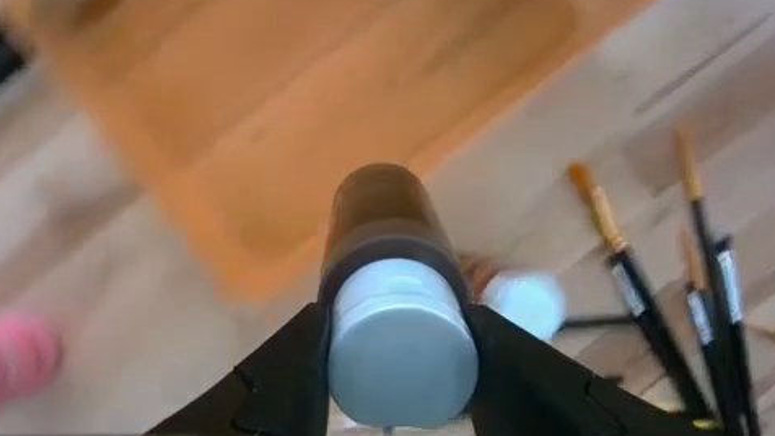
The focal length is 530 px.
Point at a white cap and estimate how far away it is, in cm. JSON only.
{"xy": [402, 353], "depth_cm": 8.5}
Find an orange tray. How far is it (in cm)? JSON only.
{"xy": [266, 69], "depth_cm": 29.1}
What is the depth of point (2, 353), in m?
0.25
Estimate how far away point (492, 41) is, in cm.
29.4
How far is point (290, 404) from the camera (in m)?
0.07
